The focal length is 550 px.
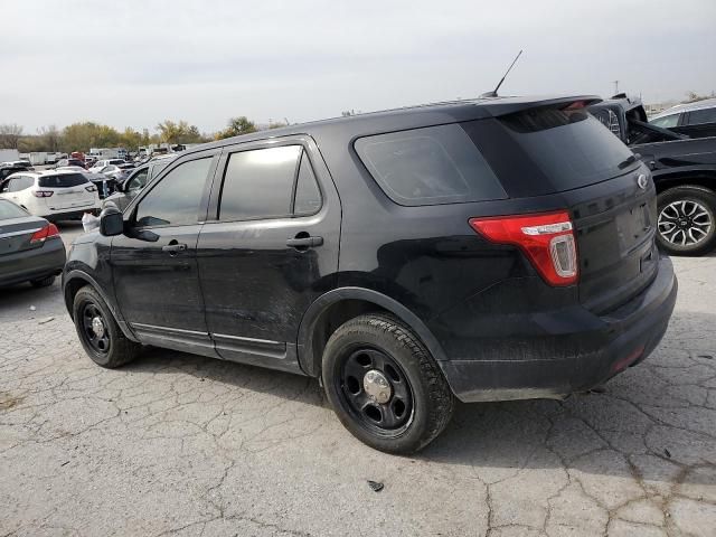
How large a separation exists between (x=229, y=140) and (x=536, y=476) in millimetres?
2672

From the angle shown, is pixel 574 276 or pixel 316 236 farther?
pixel 316 236

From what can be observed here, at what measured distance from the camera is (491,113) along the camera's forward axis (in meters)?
2.59

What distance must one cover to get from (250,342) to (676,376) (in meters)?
2.72

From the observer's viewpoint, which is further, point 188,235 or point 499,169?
point 188,235

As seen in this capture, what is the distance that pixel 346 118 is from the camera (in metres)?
3.05

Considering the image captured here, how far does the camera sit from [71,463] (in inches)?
127

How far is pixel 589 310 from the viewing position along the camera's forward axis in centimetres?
243

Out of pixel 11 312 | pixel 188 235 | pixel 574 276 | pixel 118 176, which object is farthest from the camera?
pixel 118 176

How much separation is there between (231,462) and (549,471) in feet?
5.57

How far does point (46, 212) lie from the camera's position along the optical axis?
46.2 feet

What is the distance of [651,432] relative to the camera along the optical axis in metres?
2.92

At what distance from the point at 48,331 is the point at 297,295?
426cm

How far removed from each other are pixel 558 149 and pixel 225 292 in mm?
2112

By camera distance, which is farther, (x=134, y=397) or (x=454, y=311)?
(x=134, y=397)

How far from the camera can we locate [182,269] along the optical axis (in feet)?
12.1

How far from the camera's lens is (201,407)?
12.4 ft

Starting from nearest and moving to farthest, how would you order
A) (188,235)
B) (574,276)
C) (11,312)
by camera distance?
1. (574,276)
2. (188,235)
3. (11,312)

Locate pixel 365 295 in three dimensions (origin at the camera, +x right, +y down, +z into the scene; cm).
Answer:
(4, 14, 277)

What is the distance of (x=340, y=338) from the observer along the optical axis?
9.66 ft

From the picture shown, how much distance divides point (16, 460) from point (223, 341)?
1395 mm

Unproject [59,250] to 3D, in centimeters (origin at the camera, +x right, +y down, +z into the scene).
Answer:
(-423, -26, 778)

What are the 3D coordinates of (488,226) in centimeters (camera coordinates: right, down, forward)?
(57, -18, 241)
